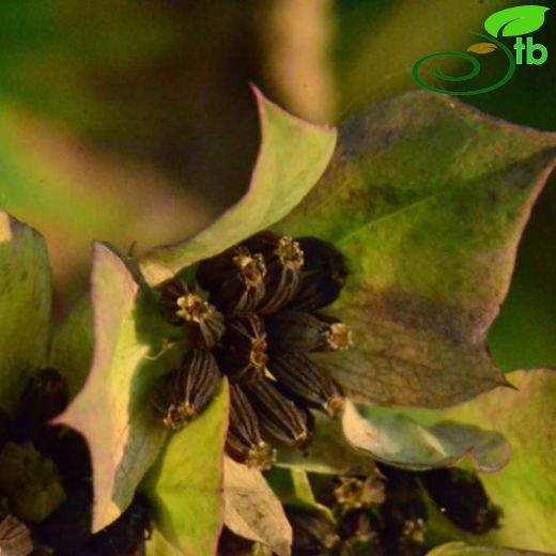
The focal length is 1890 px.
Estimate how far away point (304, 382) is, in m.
0.085
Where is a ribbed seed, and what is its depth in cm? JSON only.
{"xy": [306, 333], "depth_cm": 8.5}
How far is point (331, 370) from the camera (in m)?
0.088
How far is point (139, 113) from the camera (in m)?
0.093
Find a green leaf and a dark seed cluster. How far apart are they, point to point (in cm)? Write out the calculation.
Green leaf: pixel (117, 389), depth ≈ 7.9 cm
Dark seed cluster: pixel (258, 342), depth ≈ 8.2 cm
Difference in the image plane ≈ 0.6 cm
Depth difference = 8.2 − 7.9 = 0.3 cm
Distance = √(difference in the image plane² + depth difference²) = √(0.6² + 0.3²) = 0.7 cm
